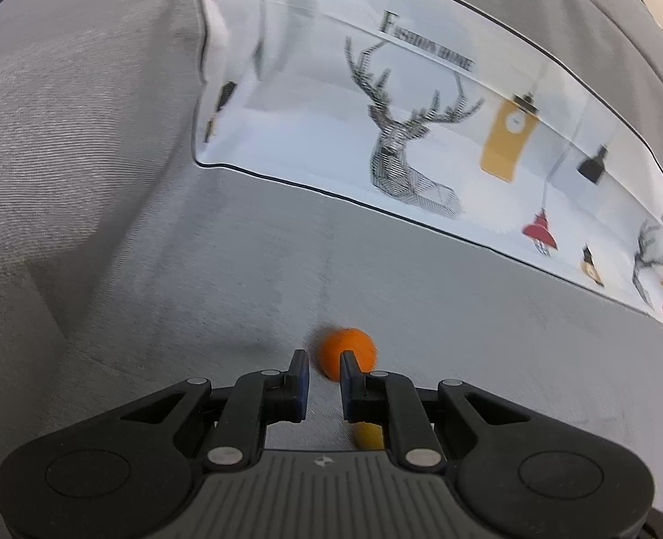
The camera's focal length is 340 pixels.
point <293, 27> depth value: 29.8cm
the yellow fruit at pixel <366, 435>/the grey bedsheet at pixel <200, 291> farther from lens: the grey bedsheet
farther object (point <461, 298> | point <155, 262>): point <461, 298>
